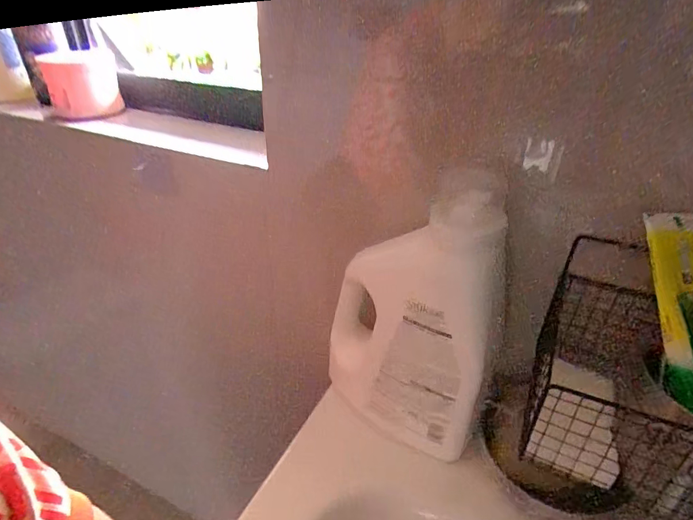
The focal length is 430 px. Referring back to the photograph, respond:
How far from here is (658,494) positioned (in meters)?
0.357

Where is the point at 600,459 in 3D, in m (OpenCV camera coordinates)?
(0.177, 0.139, 0.298)

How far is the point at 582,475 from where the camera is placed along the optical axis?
12.27 inches

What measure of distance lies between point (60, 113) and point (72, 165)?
80 millimetres

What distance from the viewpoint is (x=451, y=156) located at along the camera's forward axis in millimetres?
321

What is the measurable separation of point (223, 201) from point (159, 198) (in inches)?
4.46

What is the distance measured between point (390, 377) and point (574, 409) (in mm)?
189

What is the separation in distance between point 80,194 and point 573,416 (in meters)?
0.730

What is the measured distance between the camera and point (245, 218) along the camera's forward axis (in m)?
0.616

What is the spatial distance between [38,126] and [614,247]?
2.629 feet

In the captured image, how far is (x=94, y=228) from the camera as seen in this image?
70.5 centimetres

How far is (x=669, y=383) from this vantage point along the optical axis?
0.310 meters

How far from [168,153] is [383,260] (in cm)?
35.4

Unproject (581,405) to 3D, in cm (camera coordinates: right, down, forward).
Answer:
(15.7, 9.7, 28.5)

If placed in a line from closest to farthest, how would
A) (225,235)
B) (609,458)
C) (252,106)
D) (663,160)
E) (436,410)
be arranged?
1. (609,458)
2. (663,160)
3. (436,410)
4. (252,106)
5. (225,235)

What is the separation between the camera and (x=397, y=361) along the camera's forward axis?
43.4cm

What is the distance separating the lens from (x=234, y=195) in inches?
23.16

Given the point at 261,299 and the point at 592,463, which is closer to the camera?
the point at 592,463

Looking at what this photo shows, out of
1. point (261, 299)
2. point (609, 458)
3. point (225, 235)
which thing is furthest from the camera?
point (261, 299)

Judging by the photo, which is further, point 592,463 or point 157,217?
point 157,217

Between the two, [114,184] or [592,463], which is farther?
[114,184]

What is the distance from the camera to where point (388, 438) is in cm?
47.7

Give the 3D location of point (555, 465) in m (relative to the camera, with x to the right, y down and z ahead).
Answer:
(0.156, 0.153, 0.318)
